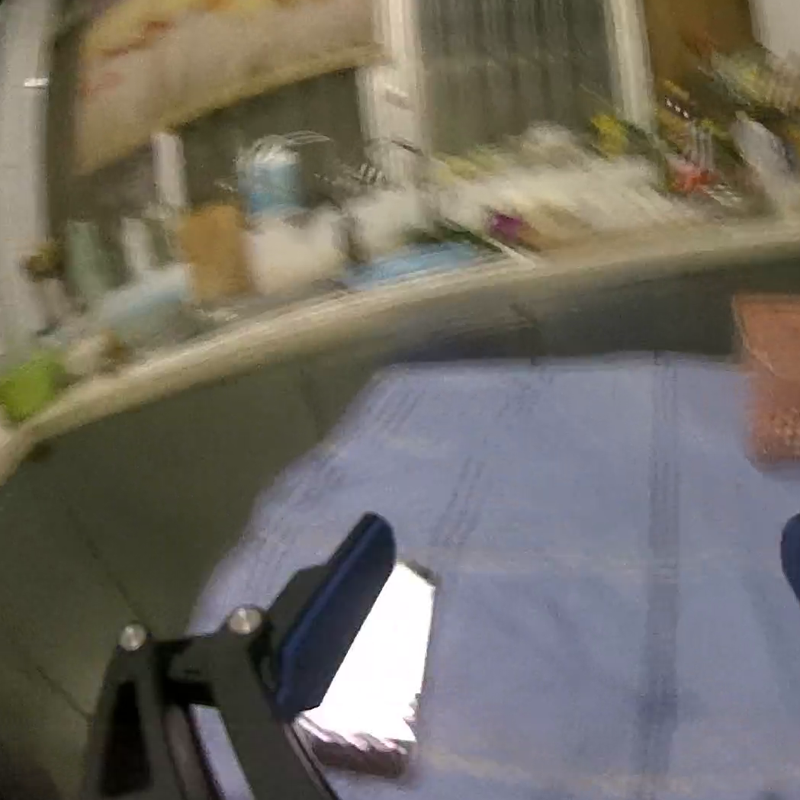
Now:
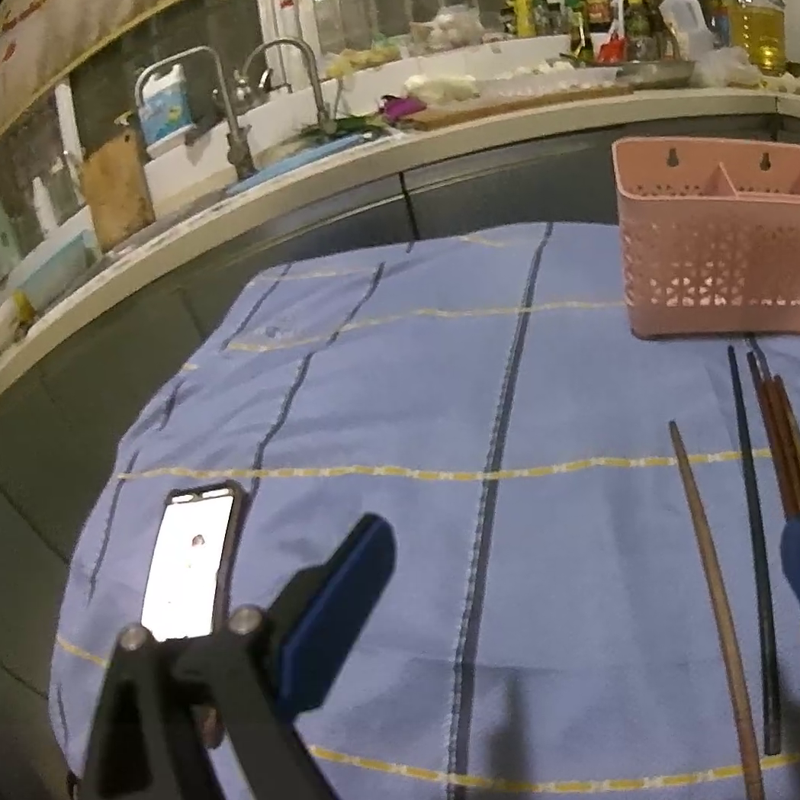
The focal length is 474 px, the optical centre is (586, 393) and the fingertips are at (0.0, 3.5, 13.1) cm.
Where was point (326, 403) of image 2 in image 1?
[499, 502]
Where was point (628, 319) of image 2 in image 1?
[745, 448]
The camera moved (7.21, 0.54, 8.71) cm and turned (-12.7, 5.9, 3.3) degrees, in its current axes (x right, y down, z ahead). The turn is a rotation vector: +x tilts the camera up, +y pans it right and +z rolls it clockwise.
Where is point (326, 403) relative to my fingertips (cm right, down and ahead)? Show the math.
Same point in image 1: (499, 502)
Lens distortion: too large to triangulate
Depth by eye ≈ 28.7 cm
Right of the camera ≈ -17.7 cm
Down from the camera ≈ 0.7 cm
Offset = (right, down, depth) - fingertips = (-17.7, 0.7, 28.7) - (0.0, 3.5, 13.1) = (-17.7, -2.8, 15.6) cm
Would the fingertips close on that exact spot? no
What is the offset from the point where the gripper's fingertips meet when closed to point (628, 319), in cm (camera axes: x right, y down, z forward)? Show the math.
Same point in image 1: (745, 448)
Lens distortion: too large to triangulate
Depth by eye ≈ 32.0 cm
Right of the camera = (x - centre x) * depth / focal length = (628 - 586) * 32.0 / 474 = 2.8 cm
Down from the camera = (y - centre y) * depth / focal length = (319 - 393) * 32.0 / 474 = -5.0 cm
Offset = (right, down, depth) - fingertips = (2.8, -5.0, 32.0) - (0.0, 3.5, 13.1) = (2.8, -8.5, 18.9) cm
Would the fingertips close on that exact spot? no
